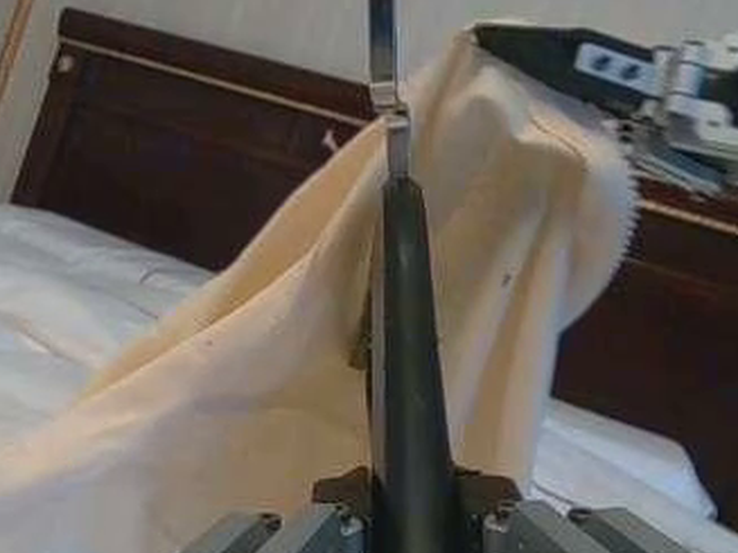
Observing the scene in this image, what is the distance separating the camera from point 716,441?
172.6 cm

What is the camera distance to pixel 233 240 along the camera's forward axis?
2112 mm

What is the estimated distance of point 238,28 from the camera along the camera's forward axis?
220.5 cm

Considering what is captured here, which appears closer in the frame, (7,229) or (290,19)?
(7,229)

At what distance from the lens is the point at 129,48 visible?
7.250 feet

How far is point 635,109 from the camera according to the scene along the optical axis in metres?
0.30

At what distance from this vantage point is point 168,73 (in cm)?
217.8

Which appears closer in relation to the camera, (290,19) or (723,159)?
(723,159)

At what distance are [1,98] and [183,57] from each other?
0.61 m

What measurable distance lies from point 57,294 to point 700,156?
34.78 inches

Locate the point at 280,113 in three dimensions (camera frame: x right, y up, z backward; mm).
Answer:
(-205, 377, -2073)

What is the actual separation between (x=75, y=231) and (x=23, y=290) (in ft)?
3.14

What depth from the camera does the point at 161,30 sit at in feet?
7.47

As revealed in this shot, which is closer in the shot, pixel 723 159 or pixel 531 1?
pixel 723 159

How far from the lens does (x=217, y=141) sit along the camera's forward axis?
2.13 metres

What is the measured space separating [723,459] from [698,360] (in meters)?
0.20

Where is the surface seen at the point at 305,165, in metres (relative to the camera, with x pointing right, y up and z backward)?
(-0.146, 0.254, -2.057)

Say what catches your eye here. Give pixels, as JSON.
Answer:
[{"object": "clothes hanger", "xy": [402, 348]}, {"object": "raised clothes", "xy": [290, 371]}]
